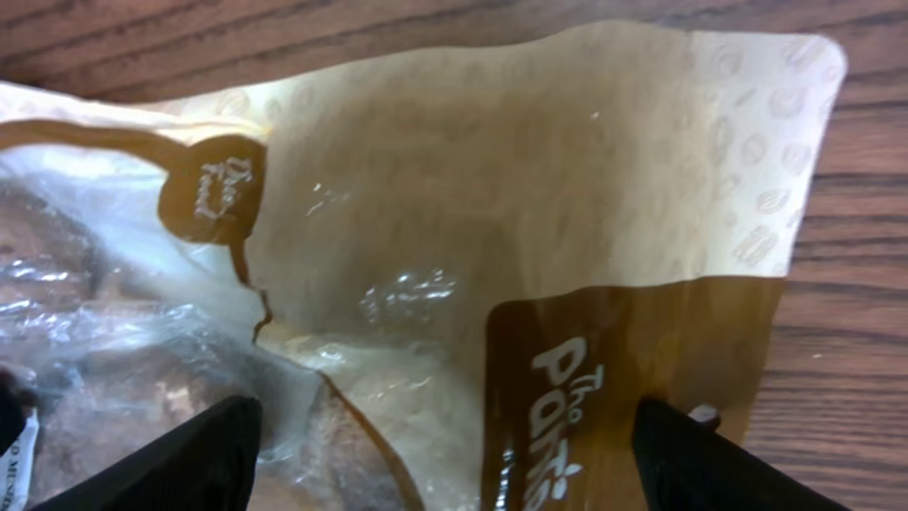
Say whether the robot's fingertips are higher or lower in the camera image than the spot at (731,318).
In the camera image, the robot's fingertips appear lower than the spot at (731,318).
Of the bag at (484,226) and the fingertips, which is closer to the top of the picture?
The bag at (484,226) is closer to the top edge than the fingertips.
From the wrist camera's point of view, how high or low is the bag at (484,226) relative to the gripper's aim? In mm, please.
I'd say 38 mm up.
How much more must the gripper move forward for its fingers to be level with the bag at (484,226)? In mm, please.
The bag at (484,226): 13 mm.
